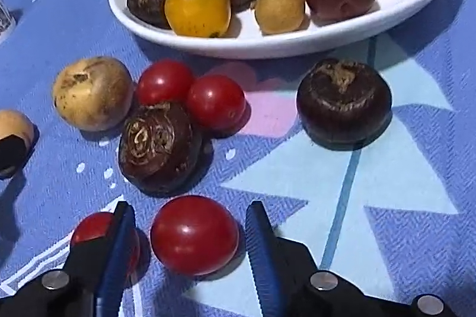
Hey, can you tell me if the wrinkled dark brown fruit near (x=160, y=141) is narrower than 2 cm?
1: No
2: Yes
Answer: 1: No
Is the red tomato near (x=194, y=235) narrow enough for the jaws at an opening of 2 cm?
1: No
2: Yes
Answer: 1: No
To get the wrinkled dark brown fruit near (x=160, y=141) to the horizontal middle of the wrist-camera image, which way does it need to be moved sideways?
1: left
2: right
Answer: 2: right
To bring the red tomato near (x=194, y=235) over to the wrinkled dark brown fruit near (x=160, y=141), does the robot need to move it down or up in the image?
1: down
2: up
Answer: 2: up
